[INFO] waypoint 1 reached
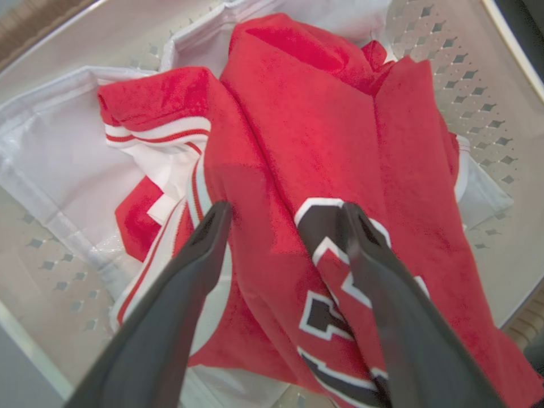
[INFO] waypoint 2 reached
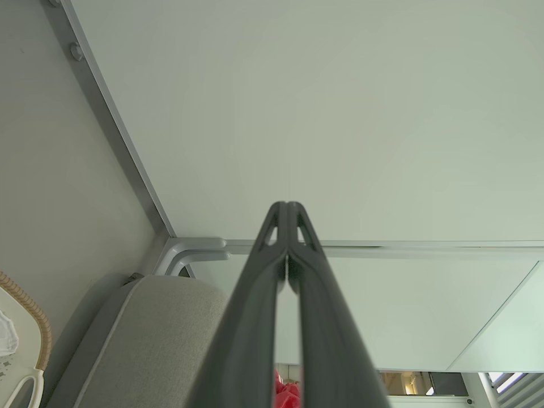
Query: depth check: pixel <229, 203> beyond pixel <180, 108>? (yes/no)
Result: yes
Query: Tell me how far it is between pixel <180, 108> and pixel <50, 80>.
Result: approx. 27.0 cm
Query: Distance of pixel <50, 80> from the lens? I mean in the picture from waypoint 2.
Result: approx. 58.0 cm
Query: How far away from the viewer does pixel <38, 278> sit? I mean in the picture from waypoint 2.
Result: approx. 52.1 cm
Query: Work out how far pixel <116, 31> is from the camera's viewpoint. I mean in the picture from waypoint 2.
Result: approx. 55.3 cm
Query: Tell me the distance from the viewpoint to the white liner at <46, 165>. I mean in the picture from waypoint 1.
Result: approx. 15.4 cm
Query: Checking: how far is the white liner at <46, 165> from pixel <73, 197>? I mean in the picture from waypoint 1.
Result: approx. 2.5 cm
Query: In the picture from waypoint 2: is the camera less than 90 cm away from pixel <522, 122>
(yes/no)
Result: yes
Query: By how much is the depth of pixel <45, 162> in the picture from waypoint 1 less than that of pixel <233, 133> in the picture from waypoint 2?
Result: 50.6 cm
